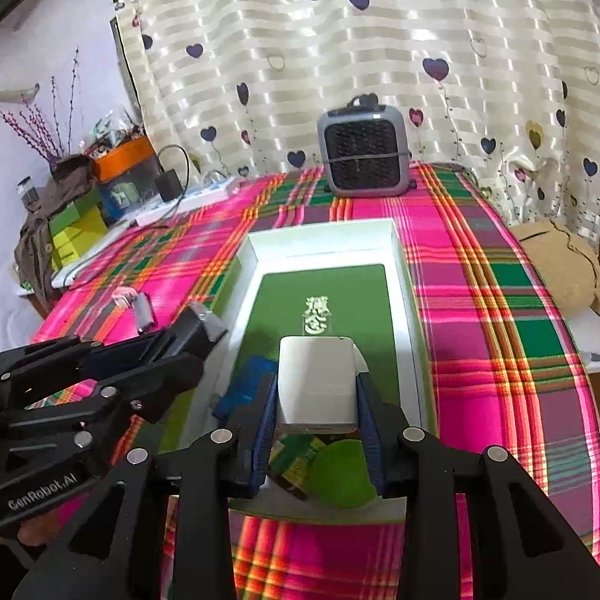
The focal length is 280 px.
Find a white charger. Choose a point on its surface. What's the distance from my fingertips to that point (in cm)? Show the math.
Where the fingertips would meet: pixel (315, 388), depth: about 12.9 cm
White charger: pixel (318, 383), depth: about 11.2 cm
Forward = object depth - fingertip depth = 11.2 - 12.9 = -1.7 cm
Right of the fingertips: about 0.1 cm
Down from the fingertips: about -0.7 cm
Distance = sqrt(forward^2 + right^2 + down^2) = sqrt((-1.7)^2 + 0.1^2 + (-0.7)^2) = 1.8 cm
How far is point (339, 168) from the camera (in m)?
0.351
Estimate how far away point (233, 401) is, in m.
0.168
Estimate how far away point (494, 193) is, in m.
0.588
